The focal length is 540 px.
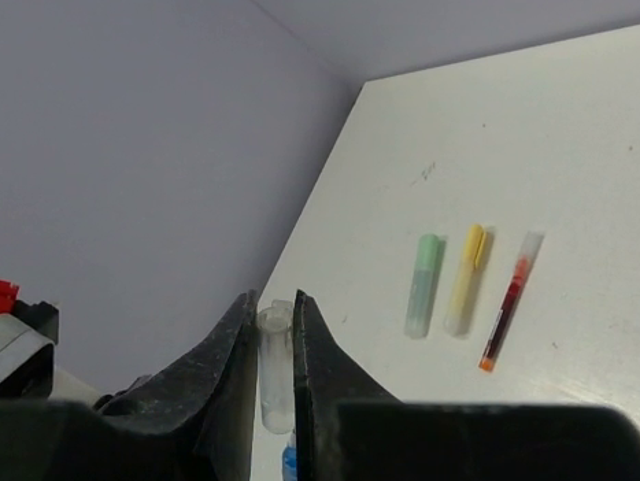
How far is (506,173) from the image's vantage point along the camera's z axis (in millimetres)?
594

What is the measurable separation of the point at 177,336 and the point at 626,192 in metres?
0.641

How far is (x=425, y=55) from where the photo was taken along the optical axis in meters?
0.776

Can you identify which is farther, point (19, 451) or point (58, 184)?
point (58, 184)

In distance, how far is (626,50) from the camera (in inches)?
21.59

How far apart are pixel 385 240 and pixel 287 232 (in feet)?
0.898

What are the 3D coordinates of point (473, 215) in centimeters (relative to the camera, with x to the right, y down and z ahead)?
(16.8, -2.7, 60.2)

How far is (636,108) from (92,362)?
0.746 metres

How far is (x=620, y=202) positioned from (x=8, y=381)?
48.4 cm

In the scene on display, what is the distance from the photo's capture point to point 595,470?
33 mm

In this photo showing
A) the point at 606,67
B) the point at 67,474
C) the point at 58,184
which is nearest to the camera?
the point at 67,474

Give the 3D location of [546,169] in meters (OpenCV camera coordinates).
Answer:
(0.229, -0.072, 0.557)

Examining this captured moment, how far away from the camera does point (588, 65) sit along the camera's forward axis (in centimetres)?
57.6

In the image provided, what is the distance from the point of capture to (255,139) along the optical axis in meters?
0.881

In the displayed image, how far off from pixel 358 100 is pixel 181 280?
0.416 meters

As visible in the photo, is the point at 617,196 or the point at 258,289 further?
the point at 258,289

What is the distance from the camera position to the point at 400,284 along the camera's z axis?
63.9cm

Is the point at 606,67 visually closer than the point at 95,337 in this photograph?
Yes

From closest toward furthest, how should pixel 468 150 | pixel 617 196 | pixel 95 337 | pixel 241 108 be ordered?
pixel 617 196 → pixel 468 150 → pixel 95 337 → pixel 241 108

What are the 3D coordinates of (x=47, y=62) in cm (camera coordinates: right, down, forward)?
(-36.7, -23.9, 70.3)

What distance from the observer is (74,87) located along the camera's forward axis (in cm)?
72.5

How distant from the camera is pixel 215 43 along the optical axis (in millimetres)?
828

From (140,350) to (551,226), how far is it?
0.603 meters
